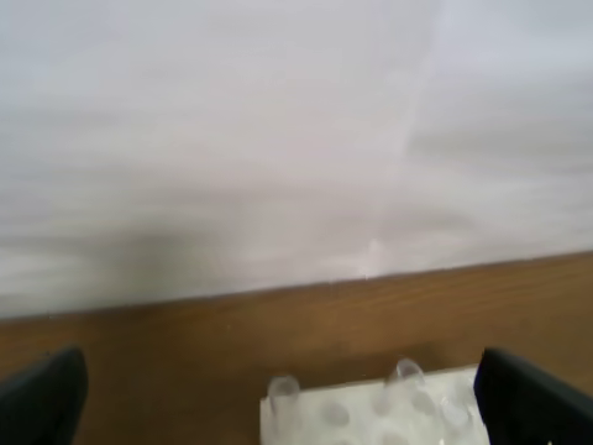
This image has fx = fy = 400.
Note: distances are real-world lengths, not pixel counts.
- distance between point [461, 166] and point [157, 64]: 25.9 cm
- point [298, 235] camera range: 36.9 cm
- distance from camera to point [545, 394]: 7.5 cm
